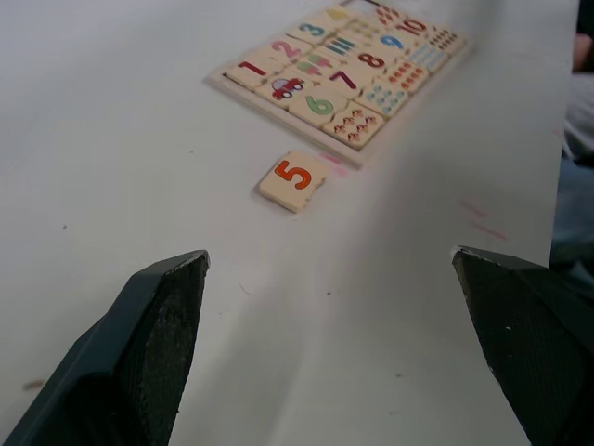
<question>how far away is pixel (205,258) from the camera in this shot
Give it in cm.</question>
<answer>10.4</answer>
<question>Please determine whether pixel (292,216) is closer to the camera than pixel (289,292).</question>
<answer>no</answer>
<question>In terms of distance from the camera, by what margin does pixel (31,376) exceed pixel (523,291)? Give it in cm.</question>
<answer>6.3</answer>
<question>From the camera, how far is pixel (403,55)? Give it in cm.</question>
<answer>28.8</answer>
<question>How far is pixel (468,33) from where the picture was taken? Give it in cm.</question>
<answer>32.9</answer>
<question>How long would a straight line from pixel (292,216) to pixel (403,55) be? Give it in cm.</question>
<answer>18.2</answer>
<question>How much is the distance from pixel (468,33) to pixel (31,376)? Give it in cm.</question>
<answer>39.4</answer>
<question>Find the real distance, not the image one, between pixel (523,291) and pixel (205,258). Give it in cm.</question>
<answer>7.9</answer>
